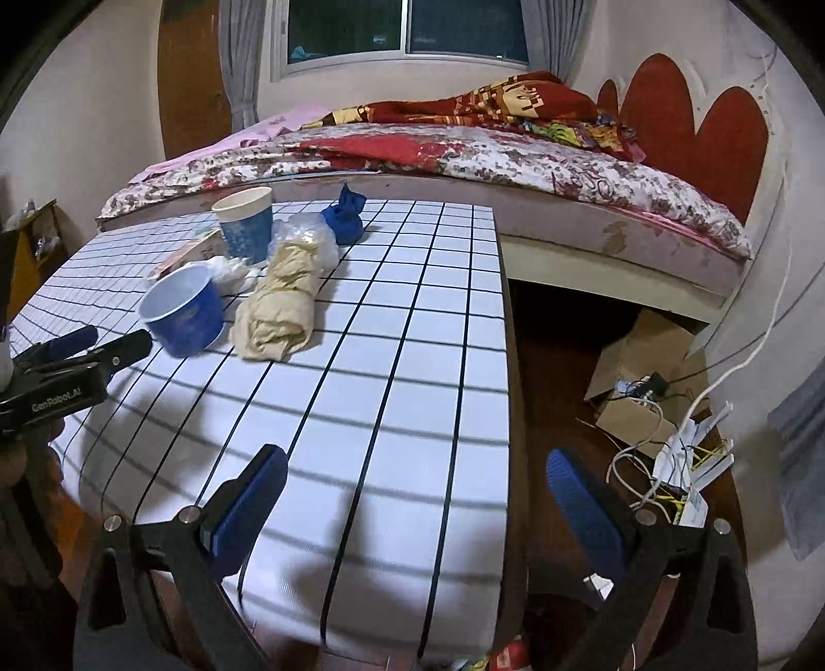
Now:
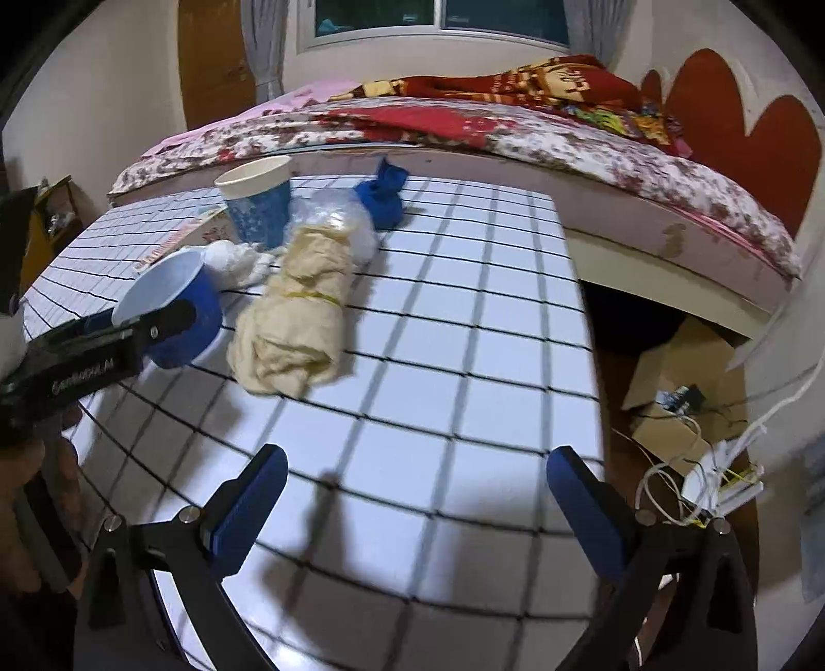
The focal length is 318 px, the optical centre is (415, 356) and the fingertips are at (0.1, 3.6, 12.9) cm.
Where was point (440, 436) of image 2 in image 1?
[382, 378]
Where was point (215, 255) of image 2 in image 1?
[215, 268]
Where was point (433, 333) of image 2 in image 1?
[381, 314]
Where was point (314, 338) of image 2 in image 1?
[293, 317]
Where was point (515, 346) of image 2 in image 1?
[444, 318]
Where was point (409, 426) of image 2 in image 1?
[360, 372]
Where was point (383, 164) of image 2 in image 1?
[345, 191]
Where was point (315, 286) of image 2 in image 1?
[293, 282]
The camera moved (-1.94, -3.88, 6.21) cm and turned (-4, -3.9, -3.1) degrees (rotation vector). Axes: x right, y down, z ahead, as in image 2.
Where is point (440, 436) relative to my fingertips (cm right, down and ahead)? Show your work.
Same point in image 1: (382, 378)
Lens distortion: small
With the camera's turn undone = (382, 378) rotated by (4, 3.9, 3.1) degrees = (403, 354)
Parallax in y = 354 - 436 = -82 px
Pixels from centre = 354 - 356 = -2 px
Depth = (focal length * move down - pixels from centre * move ahead) / parallax = (318 * (-3.88) - (-2) * 6.21) / (-82) = (-1233.84 - (-12.42)) / (-82) = -1221.42 / (-82) = 14.9 cm
Right of the camera = (x - centre x) * depth / focal length = (440 - 415) * 14.9 / 318 = 1.2 cm
Down from the camera = (y - centre y) * depth / focal length = (436 - 356) * 14.9 / 318 = 3.7 cm
From the fingertips = (right, down, depth) - fingertips = (1.2, 3.7, 14.9) - (0.1, 3.6, 12.9) = (1.1, 0.1, 2.0) cm
Between the fingers? no
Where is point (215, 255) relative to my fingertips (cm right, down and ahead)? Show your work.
Same point in image 1: (215, 268)
Lens distortion: too large to triangulate
Estimated depth ~ 20.6 cm
Right of the camera ~ -15.9 cm
Down from the camera ~ -8.0 cm
From the fingertips = (right, down, depth) - fingertips = (-15.9, -8.0, 20.6) - (0.1, 3.6, 12.9) = (-16.0, -11.6, 7.7) cm
Between the fingers? no
